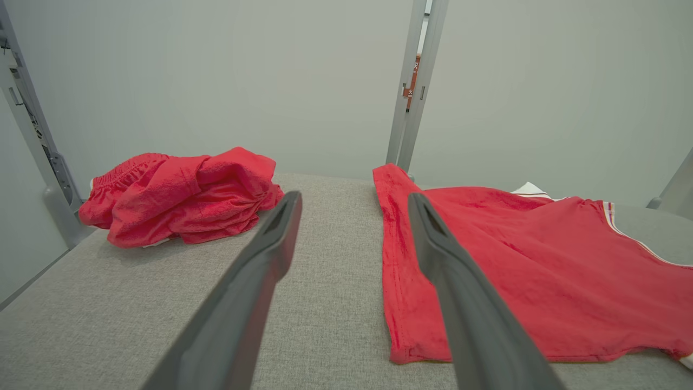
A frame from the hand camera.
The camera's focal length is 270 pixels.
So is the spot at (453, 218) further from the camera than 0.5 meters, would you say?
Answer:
No
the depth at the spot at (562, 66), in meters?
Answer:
0.679 meters
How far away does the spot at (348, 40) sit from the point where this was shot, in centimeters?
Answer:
65.0 centimeters
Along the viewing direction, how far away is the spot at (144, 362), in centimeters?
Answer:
19.4 centimeters
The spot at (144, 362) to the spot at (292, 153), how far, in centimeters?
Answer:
63.9 centimeters
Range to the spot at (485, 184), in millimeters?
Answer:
847 millimeters
